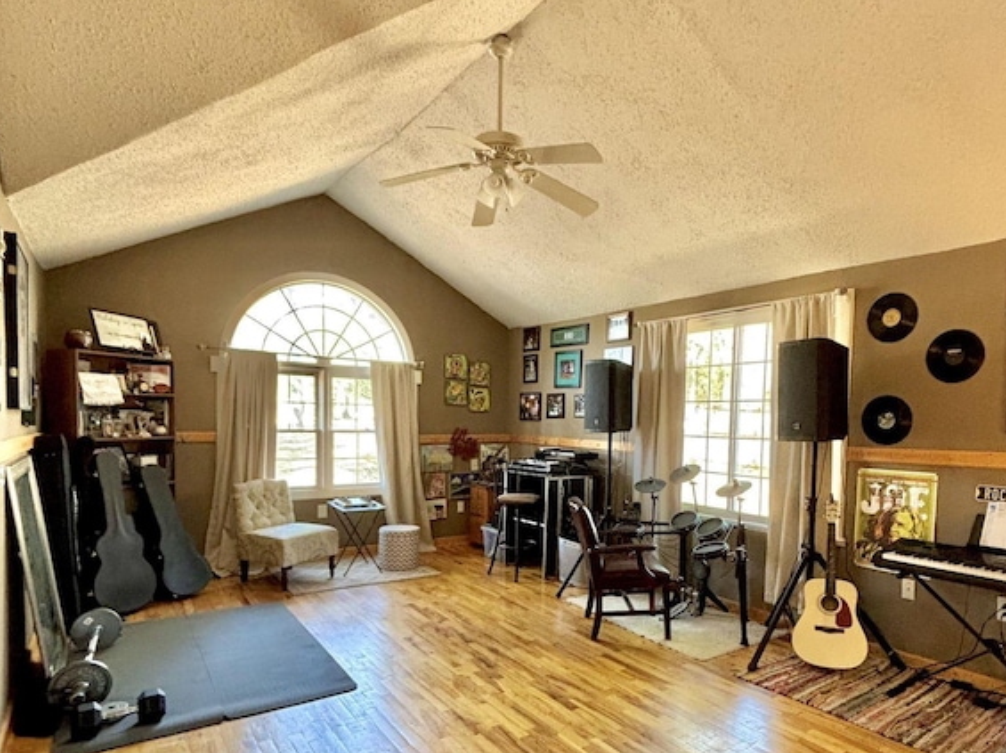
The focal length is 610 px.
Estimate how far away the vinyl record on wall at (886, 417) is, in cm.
364.3
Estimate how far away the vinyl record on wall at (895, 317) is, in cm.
361.4
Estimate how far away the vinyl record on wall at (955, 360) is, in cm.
336.1
